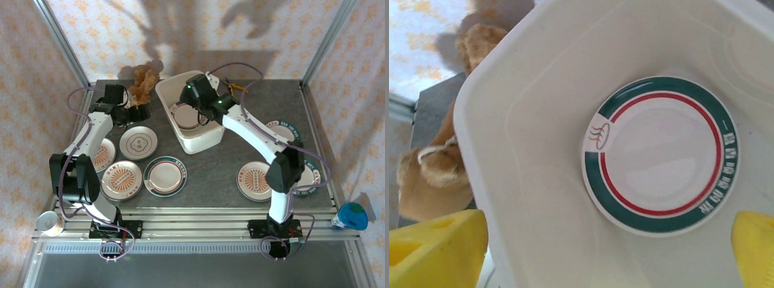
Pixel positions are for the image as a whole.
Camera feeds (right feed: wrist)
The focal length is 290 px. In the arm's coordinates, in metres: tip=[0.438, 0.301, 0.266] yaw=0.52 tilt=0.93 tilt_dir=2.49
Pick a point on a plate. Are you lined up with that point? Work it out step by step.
Plate: pixel (659, 154)
Where the gripper would land if lowered straight down: (722, 228)
Gap right in the image ~ -0.056 m
Gap up in the image ~ 0.081 m
Image right, in the arm's axes = (cos(yaw), sin(yaw)) = (cos(0.52), sin(0.52)) = (0.868, 0.497)
Image up, in the arm's axes = (-sin(yaw), cos(yaw)) = (-0.497, 0.868)
Move = gap right * image right + gap up * image up = -0.056 * (0.868, 0.497) + 0.081 * (-0.497, 0.868) = (-0.089, 0.042) m
Goal = tip + move = (0.438, 0.301) + (-0.089, 0.042) = (0.349, 0.343) m
Length of the move = sqrt((-0.089)**2 + 0.042**2) = 0.098 m
Lined up (within 0.02 m)? 0.098 >= 0.02, so no
